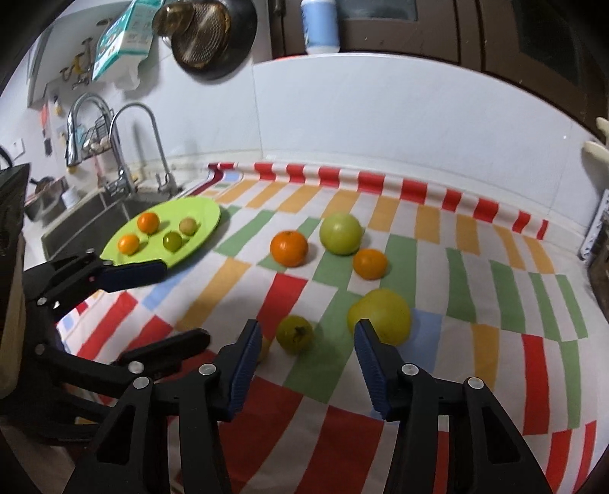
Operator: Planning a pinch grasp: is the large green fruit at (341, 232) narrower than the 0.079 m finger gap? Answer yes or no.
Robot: yes
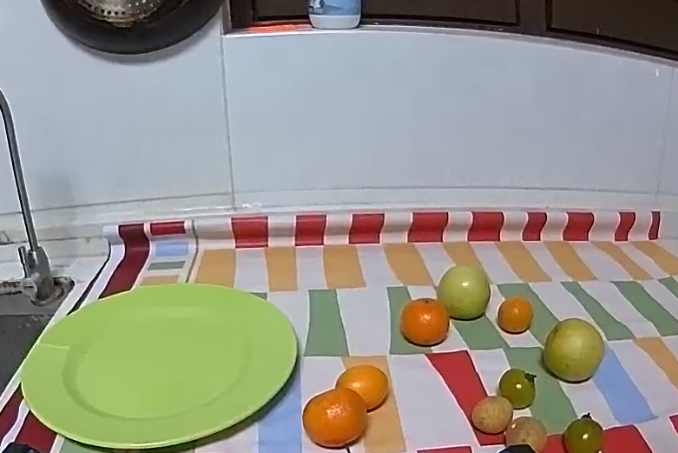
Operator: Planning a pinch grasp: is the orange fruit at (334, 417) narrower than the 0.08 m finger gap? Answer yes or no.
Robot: yes
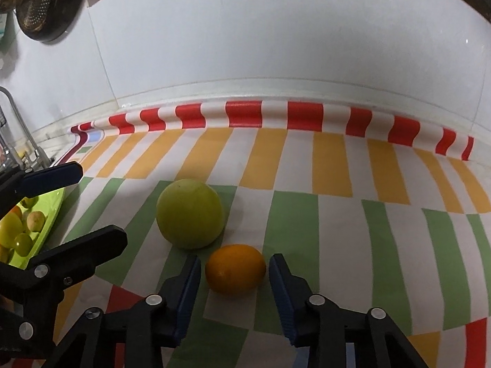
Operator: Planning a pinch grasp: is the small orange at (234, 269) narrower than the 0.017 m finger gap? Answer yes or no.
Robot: no
